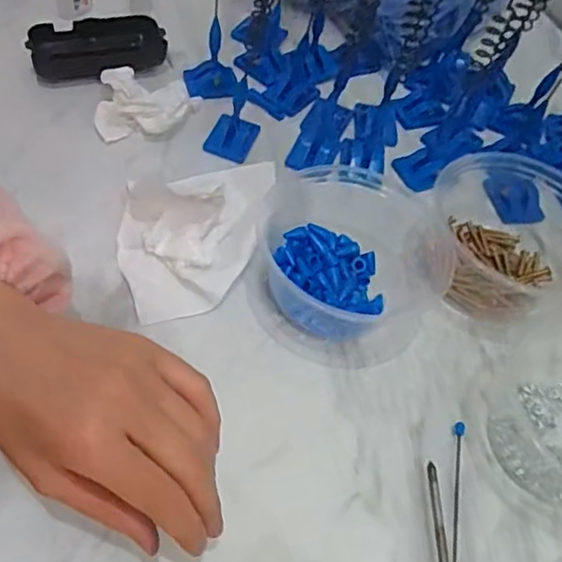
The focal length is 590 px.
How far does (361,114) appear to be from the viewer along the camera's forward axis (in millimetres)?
498

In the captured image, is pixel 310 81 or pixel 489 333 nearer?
pixel 489 333

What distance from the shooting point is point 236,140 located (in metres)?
0.46

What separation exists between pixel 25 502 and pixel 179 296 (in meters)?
0.15

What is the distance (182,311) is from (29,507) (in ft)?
0.47

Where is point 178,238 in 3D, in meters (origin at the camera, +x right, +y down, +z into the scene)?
(-0.070, -0.027, 0.387)

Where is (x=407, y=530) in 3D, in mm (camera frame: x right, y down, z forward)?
(66, 135, 324)

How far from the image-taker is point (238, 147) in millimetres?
456

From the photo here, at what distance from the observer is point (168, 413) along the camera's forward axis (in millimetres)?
246

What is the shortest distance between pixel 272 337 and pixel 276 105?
0.21 metres

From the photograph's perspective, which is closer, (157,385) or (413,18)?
(157,385)

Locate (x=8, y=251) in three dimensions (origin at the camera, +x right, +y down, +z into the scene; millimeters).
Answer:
(-130, -14, 264)

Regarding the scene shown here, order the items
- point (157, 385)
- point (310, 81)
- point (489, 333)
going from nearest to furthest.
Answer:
point (157, 385) < point (489, 333) < point (310, 81)

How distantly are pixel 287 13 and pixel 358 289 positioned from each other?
0.30 meters

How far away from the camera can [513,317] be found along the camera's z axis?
41.6 centimetres

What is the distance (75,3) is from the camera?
0.50 m

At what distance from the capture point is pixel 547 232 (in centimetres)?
48.1

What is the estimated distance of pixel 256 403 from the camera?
1.126 ft

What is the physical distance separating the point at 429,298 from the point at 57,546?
276mm

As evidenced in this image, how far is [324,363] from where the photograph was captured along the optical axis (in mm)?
372

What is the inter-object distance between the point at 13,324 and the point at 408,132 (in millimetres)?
370

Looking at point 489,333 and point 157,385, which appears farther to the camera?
point 489,333

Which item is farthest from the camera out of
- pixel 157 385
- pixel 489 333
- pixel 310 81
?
pixel 310 81
